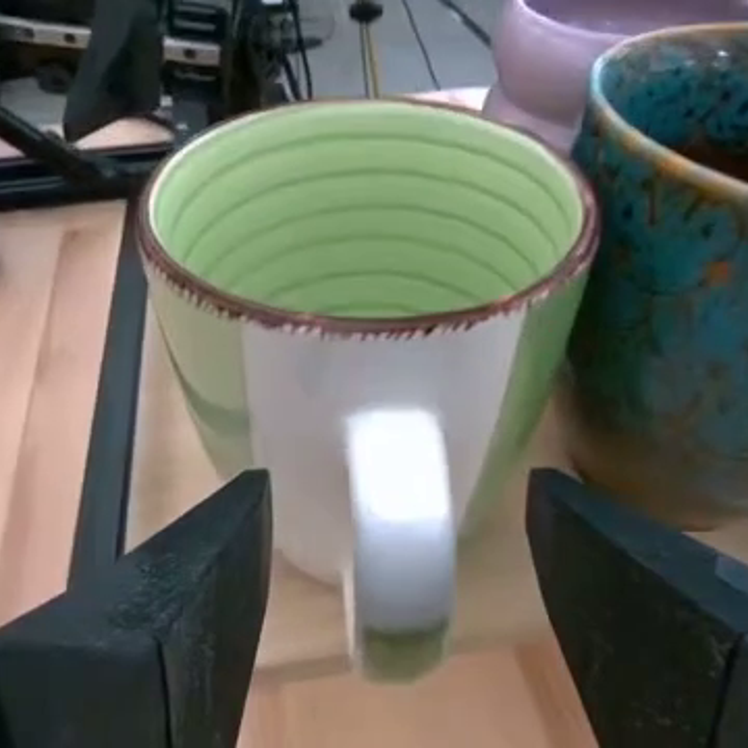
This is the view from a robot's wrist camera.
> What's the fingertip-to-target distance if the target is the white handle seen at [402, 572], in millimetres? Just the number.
13
